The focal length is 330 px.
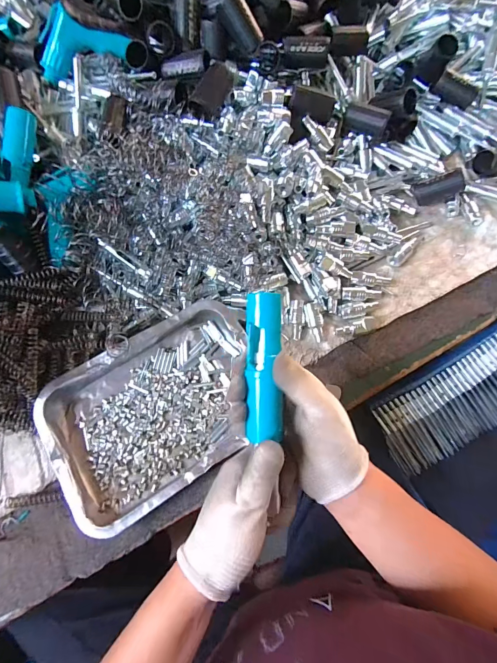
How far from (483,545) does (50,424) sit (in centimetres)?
62.8

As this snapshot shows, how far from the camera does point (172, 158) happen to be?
1.389 feet

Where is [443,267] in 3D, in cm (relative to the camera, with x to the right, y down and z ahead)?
(27.2, -9.0, 45.4)

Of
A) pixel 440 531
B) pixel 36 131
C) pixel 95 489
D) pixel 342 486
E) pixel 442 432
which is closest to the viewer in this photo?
pixel 342 486

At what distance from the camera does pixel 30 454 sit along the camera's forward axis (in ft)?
1.32

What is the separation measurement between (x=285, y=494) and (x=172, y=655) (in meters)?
0.13

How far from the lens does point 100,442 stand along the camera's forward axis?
0.39m

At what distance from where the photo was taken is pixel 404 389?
62.3 centimetres

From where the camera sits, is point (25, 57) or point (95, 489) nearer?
point (95, 489)

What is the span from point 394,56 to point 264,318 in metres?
0.52

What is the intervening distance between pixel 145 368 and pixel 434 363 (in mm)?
538

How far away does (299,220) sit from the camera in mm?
439

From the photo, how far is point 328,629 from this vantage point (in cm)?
25.5

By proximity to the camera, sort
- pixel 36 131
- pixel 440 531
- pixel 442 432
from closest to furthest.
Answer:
1. pixel 440 531
2. pixel 36 131
3. pixel 442 432

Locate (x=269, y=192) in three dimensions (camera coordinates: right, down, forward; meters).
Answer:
(0.026, -0.177, 0.413)

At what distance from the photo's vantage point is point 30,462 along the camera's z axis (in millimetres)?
401

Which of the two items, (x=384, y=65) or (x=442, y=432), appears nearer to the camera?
(x=384, y=65)

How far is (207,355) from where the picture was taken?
426 mm

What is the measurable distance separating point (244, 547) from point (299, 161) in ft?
1.42

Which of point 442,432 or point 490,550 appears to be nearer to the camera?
point 490,550

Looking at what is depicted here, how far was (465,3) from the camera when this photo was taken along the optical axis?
1.561 feet

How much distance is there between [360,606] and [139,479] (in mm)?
249

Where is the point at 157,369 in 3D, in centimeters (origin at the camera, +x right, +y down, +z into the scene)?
(-11.6, 4.8, 42.1)
